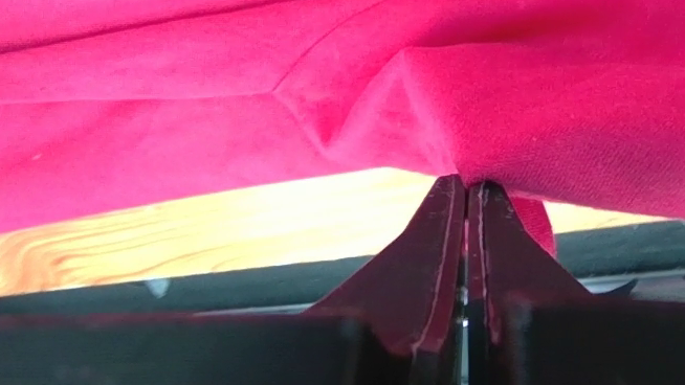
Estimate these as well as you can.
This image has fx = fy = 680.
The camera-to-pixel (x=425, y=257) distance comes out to 3.9 inches.
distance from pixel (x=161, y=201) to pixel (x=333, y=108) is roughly 4.5 inches
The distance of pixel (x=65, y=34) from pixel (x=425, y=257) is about 9.4 inches.
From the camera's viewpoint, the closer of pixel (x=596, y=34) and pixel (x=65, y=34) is pixel (x=596, y=34).
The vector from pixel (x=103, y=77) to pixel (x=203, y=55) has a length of 2.0 inches.
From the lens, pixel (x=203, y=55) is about 10.2 inches away.
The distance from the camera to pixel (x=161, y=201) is 12.8 inches.
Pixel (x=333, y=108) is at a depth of 9.8 inches.
